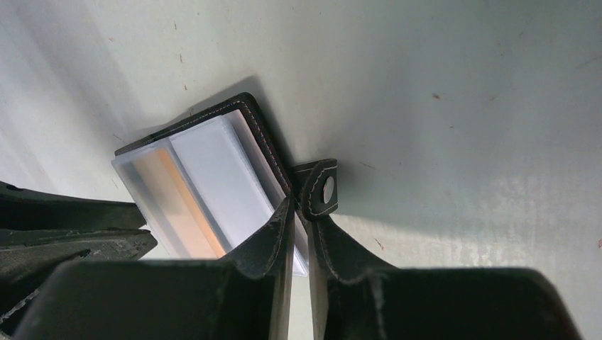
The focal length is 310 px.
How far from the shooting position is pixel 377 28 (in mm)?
98

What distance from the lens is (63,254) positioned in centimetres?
17.0

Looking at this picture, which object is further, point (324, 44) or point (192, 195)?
point (192, 195)

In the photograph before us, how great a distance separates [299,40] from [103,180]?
10.23 inches

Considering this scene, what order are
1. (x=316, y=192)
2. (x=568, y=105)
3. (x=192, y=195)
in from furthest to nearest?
(x=192, y=195) → (x=316, y=192) → (x=568, y=105)

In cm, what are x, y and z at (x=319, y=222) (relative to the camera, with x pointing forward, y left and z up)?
(10.7, -0.5, -1.8)

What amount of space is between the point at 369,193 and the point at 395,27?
0.215 ft

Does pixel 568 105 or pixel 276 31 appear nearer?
pixel 568 105

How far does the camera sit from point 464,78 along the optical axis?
9.2 centimetres

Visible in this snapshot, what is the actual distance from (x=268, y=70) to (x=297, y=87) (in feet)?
0.049

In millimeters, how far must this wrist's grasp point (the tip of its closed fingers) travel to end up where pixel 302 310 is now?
99

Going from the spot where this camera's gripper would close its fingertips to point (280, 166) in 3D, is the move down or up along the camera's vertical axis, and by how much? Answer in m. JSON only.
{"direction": "up", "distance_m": 0.019}

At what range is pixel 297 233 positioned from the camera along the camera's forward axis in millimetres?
152

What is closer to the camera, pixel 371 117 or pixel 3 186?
pixel 371 117

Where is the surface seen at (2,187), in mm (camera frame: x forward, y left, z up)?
(189, 188, -11)

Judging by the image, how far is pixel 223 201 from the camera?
0.562ft

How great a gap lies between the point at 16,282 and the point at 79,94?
13.4 centimetres

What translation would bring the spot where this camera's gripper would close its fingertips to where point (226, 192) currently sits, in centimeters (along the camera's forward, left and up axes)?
(1.7, 4.1, 0.5)

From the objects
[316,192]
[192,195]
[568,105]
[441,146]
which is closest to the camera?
[568,105]

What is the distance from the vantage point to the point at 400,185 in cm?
12.1

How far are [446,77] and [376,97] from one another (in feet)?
0.077

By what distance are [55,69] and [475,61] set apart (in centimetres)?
28.0

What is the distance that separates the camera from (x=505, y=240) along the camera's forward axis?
109 millimetres

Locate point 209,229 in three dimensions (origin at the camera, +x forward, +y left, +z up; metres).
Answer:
(0.192, 0.059, -0.037)

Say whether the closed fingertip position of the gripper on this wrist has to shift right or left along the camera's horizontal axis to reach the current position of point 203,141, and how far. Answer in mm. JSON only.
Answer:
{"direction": "left", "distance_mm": 50}

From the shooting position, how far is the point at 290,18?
0.111 m

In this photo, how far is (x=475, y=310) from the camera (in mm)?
30
